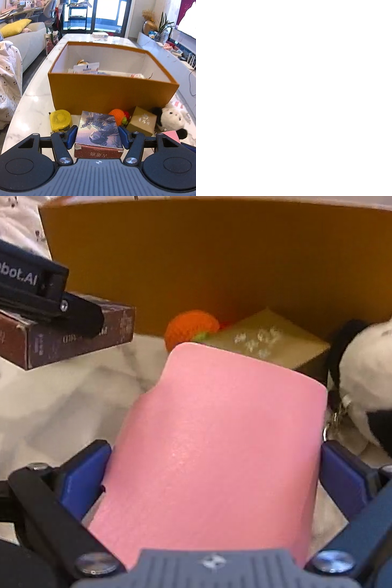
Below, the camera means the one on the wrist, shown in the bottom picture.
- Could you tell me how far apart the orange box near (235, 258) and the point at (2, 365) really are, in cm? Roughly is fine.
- 23 centimetres
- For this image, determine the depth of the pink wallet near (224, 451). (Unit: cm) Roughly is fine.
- 12 centimetres
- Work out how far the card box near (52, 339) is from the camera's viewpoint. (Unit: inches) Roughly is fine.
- 7 inches
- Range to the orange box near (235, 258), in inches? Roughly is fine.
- 10 inches
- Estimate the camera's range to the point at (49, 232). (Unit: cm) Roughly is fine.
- 30 centimetres
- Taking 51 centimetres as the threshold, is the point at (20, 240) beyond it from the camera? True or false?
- true
